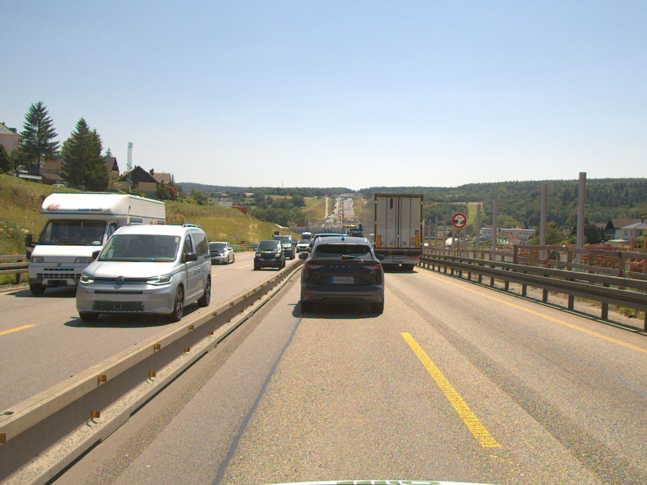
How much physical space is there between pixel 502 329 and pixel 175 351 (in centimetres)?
639

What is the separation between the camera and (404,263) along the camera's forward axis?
37615 mm

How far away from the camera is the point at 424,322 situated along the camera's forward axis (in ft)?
40.9

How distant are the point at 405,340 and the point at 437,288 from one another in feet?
39.6

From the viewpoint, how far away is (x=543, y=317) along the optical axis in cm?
1371

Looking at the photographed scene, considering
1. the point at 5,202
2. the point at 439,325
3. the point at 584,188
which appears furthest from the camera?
the point at 5,202

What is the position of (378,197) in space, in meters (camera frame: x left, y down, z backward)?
(-2.90, -2.25, -34.29)

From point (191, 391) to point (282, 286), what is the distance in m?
15.0

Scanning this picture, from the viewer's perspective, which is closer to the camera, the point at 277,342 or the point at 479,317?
the point at 277,342

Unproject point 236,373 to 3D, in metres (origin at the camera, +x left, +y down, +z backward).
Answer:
(1.00, 1.44, -7.60)

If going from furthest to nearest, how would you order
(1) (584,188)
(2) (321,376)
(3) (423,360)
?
(1) (584,188), (3) (423,360), (2) (321,376)

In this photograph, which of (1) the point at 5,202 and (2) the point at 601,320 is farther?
(1) the point at 5,202

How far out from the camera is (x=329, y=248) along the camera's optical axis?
13.4m

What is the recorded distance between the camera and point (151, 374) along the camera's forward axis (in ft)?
21.2

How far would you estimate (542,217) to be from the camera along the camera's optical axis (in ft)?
105

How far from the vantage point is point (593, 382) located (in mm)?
7188

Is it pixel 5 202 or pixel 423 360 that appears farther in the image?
pixel 5 202

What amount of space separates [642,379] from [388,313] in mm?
7095

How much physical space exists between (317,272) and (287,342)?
338 centimetres

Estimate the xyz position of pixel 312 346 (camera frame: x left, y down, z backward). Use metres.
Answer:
(0.16, 1.44, -9.46)

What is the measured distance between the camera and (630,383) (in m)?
7.09

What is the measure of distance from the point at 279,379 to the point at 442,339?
12.4 feet

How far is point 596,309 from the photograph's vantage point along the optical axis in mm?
15449
